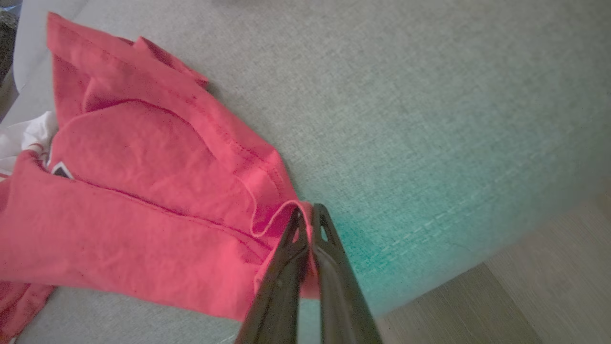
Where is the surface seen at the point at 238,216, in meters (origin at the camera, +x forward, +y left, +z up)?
(0.122, 0.034, -0.013)

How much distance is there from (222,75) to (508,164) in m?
0.16

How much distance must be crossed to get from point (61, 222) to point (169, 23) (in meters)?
0.15

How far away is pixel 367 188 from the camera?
4.54 inches

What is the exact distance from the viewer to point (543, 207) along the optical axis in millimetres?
112

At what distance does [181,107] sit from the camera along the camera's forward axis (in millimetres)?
119

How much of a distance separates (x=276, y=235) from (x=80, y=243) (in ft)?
0.36

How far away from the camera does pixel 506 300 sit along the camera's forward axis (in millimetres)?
356

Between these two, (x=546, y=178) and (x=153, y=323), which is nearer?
(x=546, y=178)

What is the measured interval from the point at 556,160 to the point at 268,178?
0.441ft

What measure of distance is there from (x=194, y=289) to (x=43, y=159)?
13.4cm

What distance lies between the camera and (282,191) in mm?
118

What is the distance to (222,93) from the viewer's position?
14.1 centimetres

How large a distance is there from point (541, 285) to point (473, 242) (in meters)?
0.38

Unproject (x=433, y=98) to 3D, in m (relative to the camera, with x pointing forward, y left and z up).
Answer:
(0.110, -0.060, 0.044)

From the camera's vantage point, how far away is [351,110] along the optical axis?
119 mm

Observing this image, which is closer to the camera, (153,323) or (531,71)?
(531,71)

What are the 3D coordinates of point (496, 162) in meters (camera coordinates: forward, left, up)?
(0.106, -0.088, 0.013)

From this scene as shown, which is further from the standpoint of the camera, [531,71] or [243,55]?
[243,55]

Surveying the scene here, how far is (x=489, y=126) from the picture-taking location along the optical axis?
10.5 centimetres

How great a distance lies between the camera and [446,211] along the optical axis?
0.11 metres
